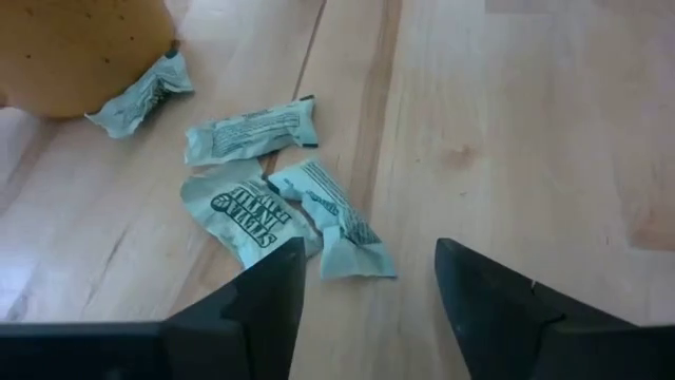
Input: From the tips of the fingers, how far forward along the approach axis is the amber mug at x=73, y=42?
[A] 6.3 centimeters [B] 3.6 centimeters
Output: A
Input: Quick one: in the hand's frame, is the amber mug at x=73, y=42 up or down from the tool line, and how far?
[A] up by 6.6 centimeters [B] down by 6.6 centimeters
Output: A
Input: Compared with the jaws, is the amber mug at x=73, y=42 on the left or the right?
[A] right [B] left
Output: B
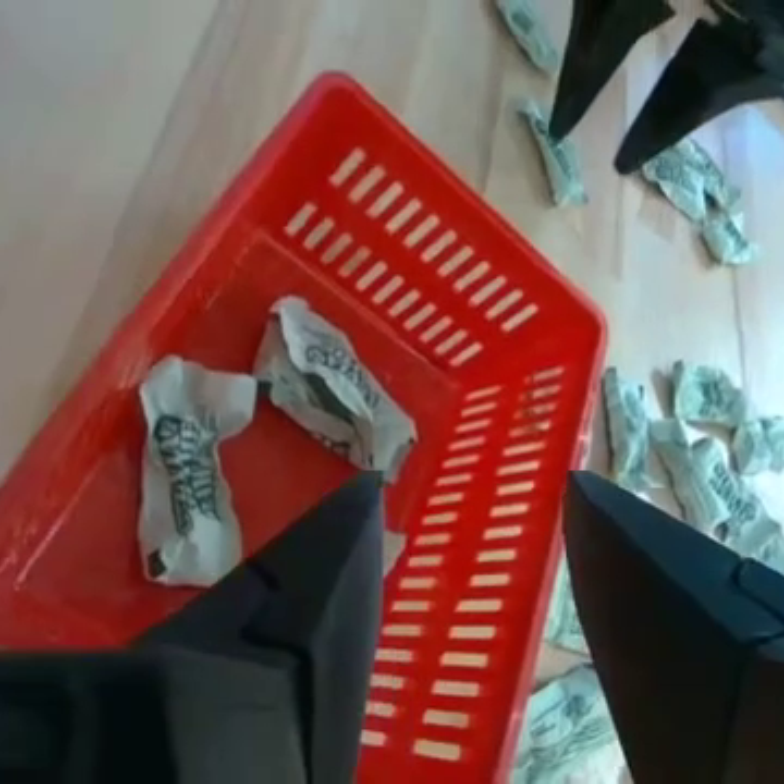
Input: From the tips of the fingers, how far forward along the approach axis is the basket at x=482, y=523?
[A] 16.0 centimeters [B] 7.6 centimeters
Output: B
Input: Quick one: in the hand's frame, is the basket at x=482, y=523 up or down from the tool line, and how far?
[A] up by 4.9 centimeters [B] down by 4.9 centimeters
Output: B
